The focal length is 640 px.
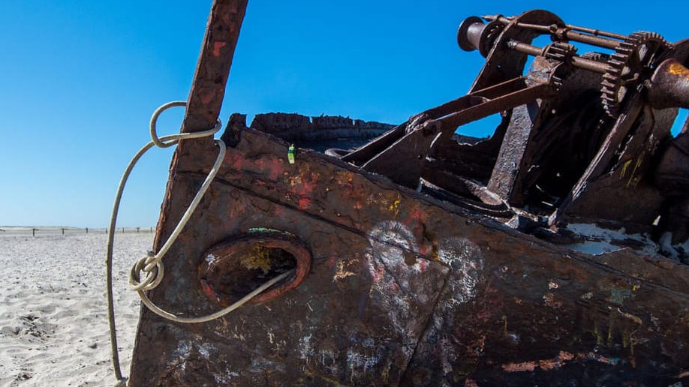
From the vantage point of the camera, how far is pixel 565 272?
8.95 feet

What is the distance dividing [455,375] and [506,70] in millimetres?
2563

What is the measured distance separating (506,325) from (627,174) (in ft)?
4.29

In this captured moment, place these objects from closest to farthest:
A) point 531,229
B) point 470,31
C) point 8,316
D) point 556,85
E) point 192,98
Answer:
point 192,98, point 531,229, point 556,85, point 470,31, point 8,316

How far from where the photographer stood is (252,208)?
8.38ft

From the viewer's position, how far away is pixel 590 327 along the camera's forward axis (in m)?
2.82

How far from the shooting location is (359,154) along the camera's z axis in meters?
3.67

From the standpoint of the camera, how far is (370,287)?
2.66 m

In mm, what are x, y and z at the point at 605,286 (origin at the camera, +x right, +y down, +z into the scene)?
(1163, 414, 2773)

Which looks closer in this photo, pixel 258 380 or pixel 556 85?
pixel 258 380

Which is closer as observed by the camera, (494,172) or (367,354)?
(367,354)

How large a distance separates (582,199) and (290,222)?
1.62 metres

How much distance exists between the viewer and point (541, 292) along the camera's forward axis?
8.97 ft

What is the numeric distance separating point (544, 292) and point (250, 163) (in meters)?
1.37

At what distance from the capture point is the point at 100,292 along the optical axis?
8.41 meters

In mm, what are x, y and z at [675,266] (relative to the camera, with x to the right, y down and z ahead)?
(1489, 329, 2783)

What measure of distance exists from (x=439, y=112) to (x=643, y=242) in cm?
139

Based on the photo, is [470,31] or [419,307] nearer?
[419,307]

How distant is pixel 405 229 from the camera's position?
8.60 feet

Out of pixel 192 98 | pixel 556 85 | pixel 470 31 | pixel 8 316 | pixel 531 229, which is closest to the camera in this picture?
pixel 192 98

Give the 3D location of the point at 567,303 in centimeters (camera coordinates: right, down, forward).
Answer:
(99, 48, 276)

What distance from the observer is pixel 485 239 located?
266cm

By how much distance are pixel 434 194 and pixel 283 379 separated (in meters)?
1.37
